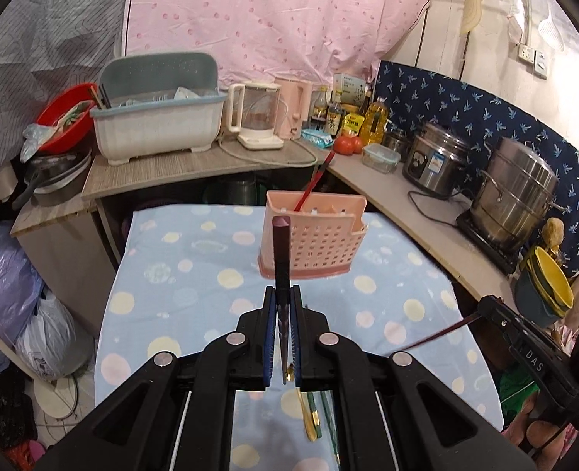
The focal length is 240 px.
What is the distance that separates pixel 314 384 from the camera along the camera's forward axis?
0.065 metres

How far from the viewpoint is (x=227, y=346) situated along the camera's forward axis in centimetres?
7.2

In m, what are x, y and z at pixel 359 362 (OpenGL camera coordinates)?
(0.022, -0.039, -0.063)

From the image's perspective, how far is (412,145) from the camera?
833 millimetres

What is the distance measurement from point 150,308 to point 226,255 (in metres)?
0.183

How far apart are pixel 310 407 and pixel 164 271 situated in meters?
0.335

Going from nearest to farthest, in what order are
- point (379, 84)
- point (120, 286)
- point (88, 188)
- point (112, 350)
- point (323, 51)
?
point (112, 350) < point (120, 286) < point (88, 188) < point (323, 51) < point (379, 84)

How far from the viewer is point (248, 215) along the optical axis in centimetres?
57.0

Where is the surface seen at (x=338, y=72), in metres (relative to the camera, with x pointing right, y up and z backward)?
(0.273, 0.875, -1.043)

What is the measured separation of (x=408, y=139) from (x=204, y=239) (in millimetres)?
1082

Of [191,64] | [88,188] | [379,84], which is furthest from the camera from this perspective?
[379,84]

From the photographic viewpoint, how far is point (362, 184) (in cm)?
76.2

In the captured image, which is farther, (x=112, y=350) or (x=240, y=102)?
(x=240, y=102)

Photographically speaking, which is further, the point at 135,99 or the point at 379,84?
the point at 379,84

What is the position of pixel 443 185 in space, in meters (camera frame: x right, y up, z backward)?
(0.616, 0.194, -0.791)

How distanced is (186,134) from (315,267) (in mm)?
513

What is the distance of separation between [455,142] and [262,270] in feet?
2.686

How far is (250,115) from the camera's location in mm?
716

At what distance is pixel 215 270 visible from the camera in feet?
1.383

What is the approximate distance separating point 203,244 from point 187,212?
12.2 cm

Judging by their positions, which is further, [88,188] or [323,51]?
[323,51]

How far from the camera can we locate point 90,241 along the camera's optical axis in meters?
0.545

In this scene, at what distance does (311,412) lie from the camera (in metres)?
0.254
